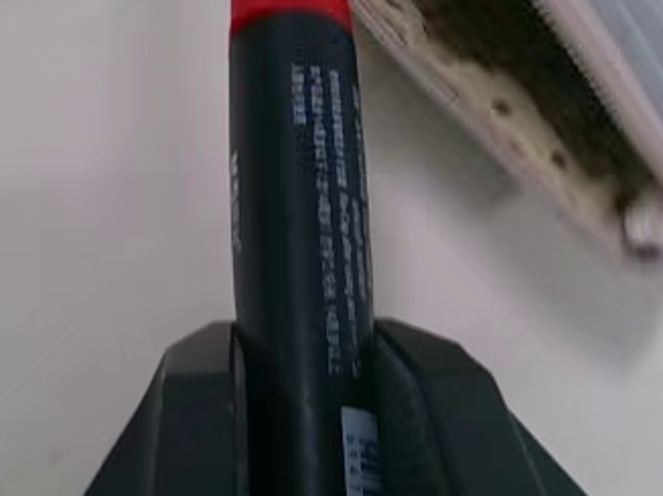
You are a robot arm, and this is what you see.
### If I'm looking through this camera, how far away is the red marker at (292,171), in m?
0.094m

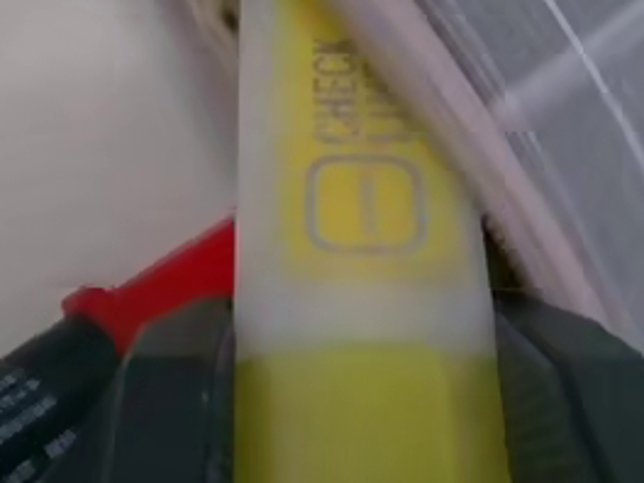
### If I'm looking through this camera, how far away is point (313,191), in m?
0.096m

